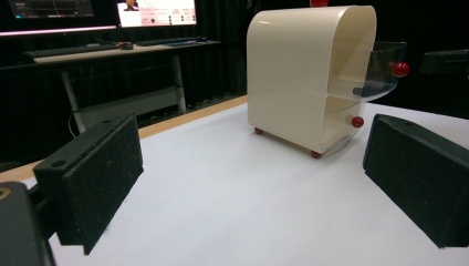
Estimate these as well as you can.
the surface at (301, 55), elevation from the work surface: 6.0 in
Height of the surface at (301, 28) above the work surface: 7.4 in
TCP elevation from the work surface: 6.0 in
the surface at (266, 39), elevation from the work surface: 6.8 in
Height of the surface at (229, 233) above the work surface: 0.0 in
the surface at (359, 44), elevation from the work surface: 6.2 in
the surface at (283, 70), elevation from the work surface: 5.1 in
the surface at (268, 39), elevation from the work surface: 6.8 in
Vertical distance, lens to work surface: 7.9 in
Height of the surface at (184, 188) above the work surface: 0.0 in
